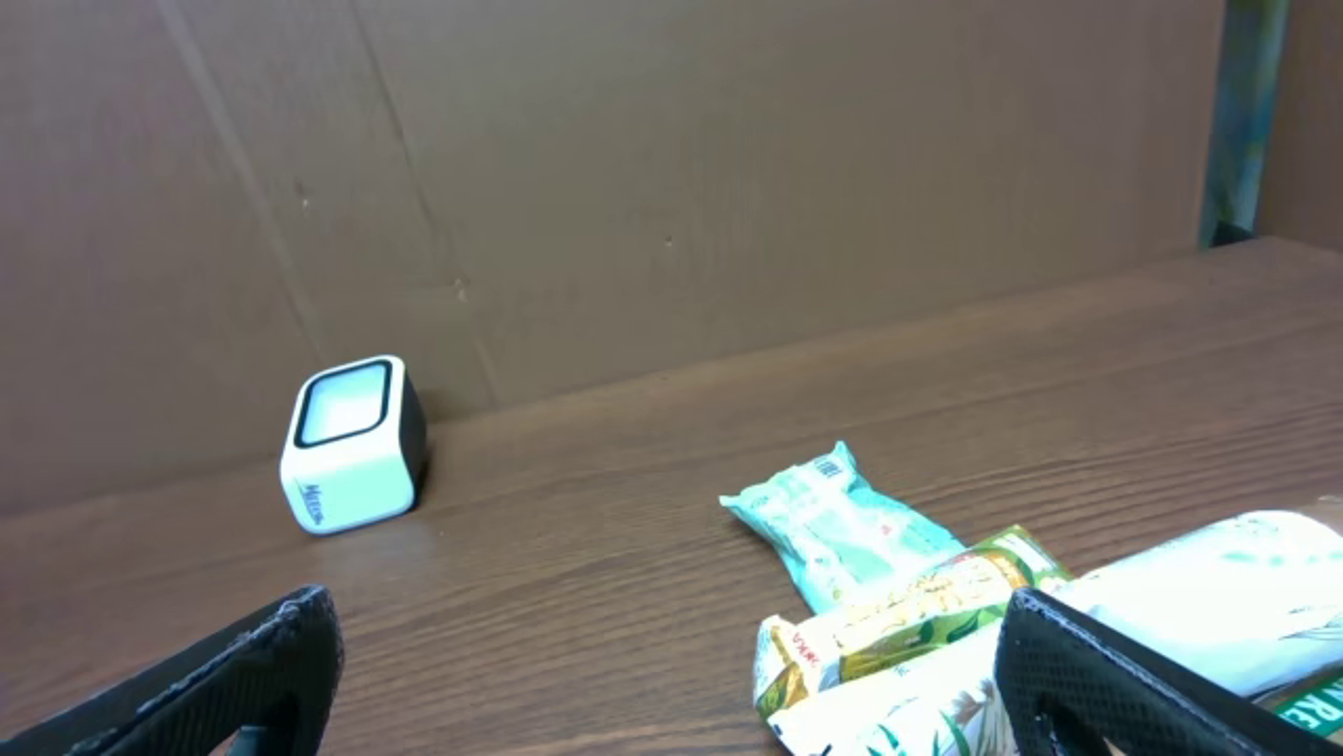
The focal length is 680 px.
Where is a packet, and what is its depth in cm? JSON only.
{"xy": [823, 652], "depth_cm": 25.4}
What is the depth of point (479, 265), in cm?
62.1
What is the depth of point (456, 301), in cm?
63.3
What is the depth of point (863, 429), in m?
0.483
